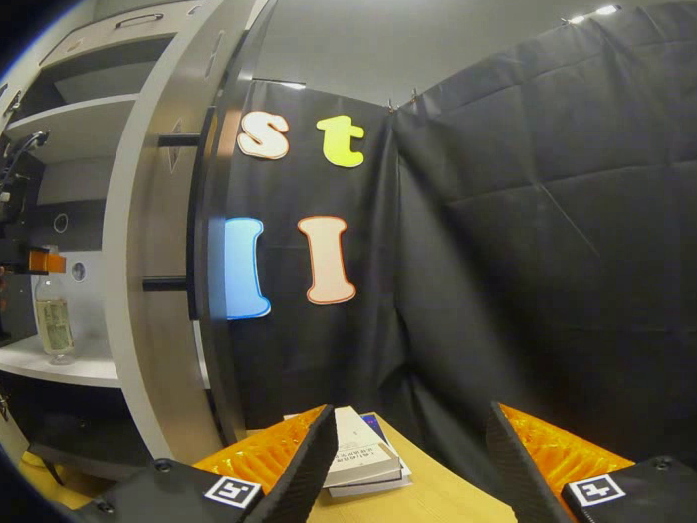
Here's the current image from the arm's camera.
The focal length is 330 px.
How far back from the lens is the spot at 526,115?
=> It's 68.9 centimetres away.
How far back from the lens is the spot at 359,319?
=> It's 110.6 centimetres away.
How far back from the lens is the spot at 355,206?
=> It's 116.8 centimetres away.
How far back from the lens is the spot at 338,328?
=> It's 106.2 centimetres away.
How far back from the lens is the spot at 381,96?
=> It's 134.8 centimetres away.
